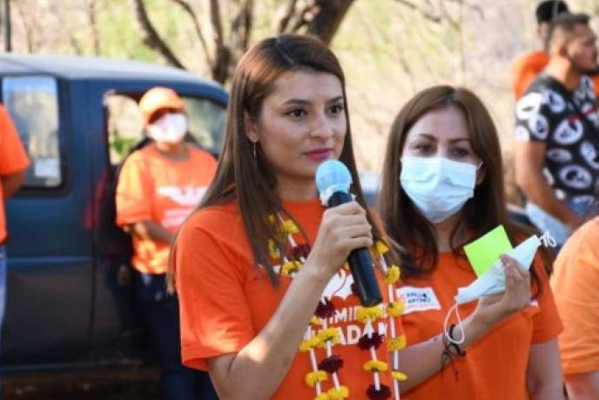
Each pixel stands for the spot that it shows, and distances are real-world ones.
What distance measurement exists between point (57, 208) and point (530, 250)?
3.79 meters

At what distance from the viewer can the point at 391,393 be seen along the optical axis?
2886 millimetres

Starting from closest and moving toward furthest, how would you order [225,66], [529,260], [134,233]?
[529,260] → [134,233] → [225,66]

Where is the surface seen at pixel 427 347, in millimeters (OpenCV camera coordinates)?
(338, 388, 3246)

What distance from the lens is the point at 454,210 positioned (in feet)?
12.0

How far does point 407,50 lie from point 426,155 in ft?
28.2

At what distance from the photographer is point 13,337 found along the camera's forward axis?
6.47 metres

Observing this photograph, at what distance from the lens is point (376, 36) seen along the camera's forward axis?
12195 mm

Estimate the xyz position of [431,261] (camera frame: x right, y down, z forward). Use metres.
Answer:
(0.37, 0.17, 3.49)

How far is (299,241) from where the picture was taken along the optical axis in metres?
2.87

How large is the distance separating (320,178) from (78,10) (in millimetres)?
9769

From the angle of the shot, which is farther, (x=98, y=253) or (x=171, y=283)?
(x=98, y=253)

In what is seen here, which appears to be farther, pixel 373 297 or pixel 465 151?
pixel 465 151

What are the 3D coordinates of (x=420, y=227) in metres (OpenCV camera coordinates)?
(0.36, 0.08, 3.62)

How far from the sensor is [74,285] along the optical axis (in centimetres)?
654

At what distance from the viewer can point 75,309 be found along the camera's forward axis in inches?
259

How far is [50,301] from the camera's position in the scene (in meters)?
6.51

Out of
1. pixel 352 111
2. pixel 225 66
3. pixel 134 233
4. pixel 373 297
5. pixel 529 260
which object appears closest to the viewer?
pixel 373 297

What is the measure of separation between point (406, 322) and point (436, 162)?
519mm

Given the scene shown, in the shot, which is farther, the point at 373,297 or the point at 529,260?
the point at 529,260

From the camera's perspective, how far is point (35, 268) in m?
6.45

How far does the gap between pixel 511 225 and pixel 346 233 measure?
1.23 meters

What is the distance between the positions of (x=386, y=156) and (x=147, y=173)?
288 cm
